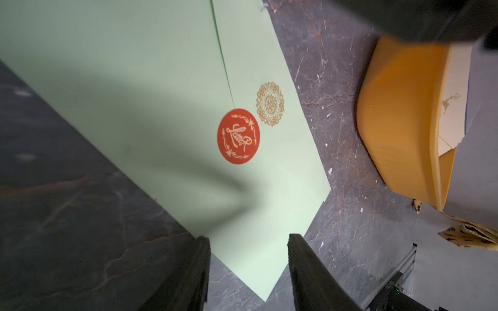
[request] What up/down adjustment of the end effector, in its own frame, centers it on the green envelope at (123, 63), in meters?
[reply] The gripper's vertical error to the green envelope at (123, 63), expressed in its own frame, is 0.09 meters up.
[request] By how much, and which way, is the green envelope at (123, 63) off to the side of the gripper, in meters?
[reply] Should be 0.05 meters left.
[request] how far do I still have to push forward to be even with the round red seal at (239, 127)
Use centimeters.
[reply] The round red seal at (239, 127): 4 centimeters.
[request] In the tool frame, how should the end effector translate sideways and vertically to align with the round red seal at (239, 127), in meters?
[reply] Move the gripper 0.01 meters left and 0.05 meters up.
